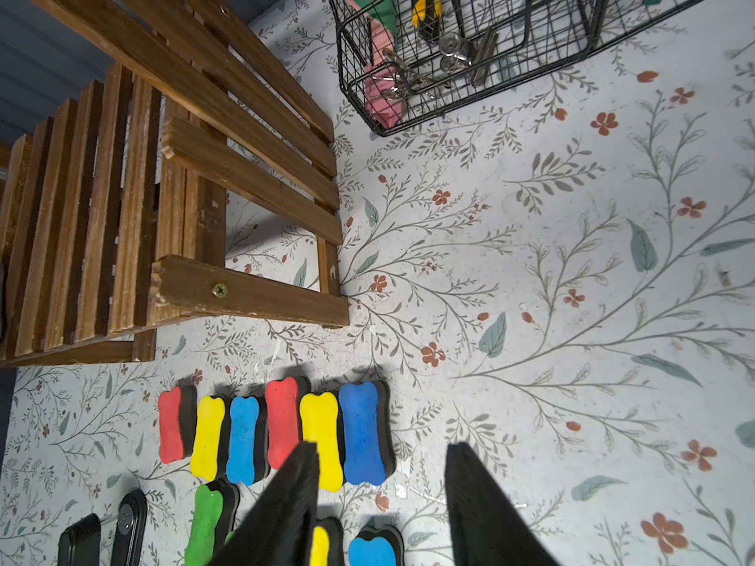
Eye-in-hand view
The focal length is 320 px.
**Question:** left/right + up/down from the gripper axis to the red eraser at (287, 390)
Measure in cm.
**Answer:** Left 9.0 cm, down 12.7 cm.

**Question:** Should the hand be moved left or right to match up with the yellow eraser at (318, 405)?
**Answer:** Left.

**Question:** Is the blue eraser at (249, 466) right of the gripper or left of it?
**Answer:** Left.

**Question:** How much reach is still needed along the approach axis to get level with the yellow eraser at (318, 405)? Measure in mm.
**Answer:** About 135 mm.

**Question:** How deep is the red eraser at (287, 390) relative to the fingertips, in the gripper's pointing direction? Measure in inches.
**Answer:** About 6.0 in.

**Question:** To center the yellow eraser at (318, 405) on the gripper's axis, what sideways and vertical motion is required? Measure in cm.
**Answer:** Left 5.8 cm, down 12.5 cm.

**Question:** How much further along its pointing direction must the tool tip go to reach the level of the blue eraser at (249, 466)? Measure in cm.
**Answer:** About 12.5 cm.

